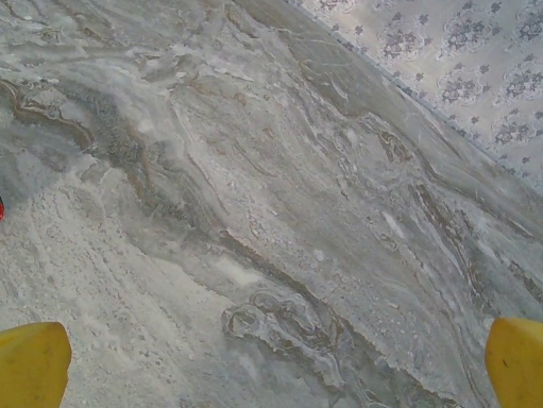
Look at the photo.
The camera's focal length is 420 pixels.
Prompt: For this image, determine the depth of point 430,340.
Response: 14.7 in

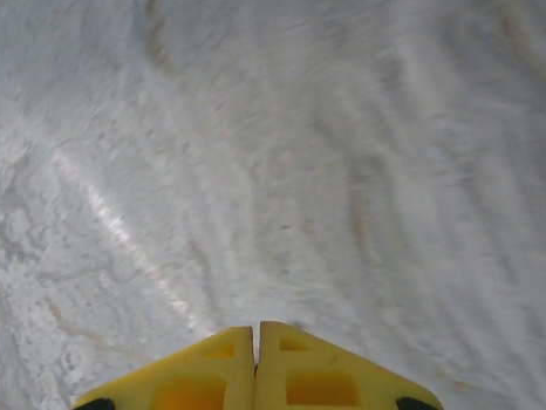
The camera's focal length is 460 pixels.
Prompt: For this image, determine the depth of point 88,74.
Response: 6.2 in

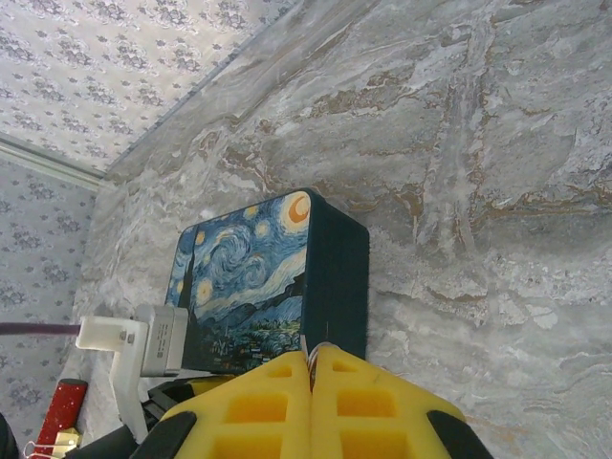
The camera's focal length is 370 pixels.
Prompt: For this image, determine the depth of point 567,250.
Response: 8.5 in

